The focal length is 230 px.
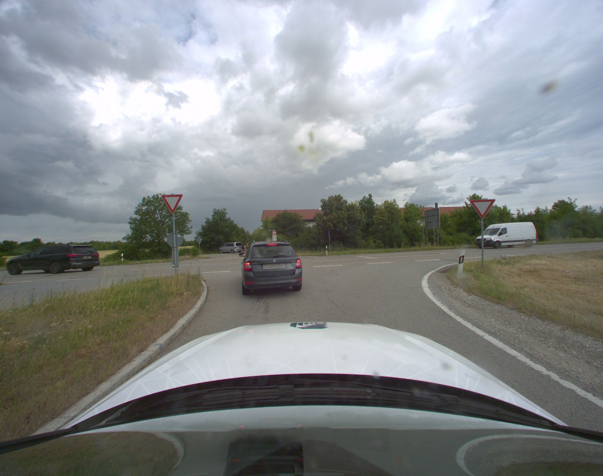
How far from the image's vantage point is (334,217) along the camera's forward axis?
31256 mm

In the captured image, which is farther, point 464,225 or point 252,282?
point 464,225

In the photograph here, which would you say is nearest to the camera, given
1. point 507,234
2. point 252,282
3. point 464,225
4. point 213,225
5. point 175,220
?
point 252,282

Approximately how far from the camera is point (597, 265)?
344 inches

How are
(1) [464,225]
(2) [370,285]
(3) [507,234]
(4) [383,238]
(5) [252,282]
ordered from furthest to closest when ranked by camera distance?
(1) [464,225] > (4) [383,238] > (3) [507,234] > (2) [370,285] > (5) [252,282]

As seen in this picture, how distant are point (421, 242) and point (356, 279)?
95.9ft

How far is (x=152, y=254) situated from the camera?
93.9ft

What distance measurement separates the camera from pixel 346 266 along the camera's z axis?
11727 millimetres

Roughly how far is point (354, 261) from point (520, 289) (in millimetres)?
9011

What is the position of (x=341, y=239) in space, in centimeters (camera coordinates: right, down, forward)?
(580, 36, 3613)

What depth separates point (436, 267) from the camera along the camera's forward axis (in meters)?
10.2

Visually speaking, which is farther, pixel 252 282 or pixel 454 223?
pixel 454 223

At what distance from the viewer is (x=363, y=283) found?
23.6 feet

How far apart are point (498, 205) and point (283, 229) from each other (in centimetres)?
4154

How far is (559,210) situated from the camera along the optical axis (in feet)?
130

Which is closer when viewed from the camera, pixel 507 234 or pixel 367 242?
pixel 507 234

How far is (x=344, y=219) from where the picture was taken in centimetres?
3113

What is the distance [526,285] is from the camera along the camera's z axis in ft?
21.0

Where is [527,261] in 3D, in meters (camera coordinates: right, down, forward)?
(10.55, 1.17, 10.74)

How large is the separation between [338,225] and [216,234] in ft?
87.6

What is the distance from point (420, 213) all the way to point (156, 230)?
136 ft

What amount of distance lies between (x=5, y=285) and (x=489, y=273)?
1936cm

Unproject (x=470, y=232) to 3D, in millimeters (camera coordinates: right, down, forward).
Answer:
(27935, -670, 38150)
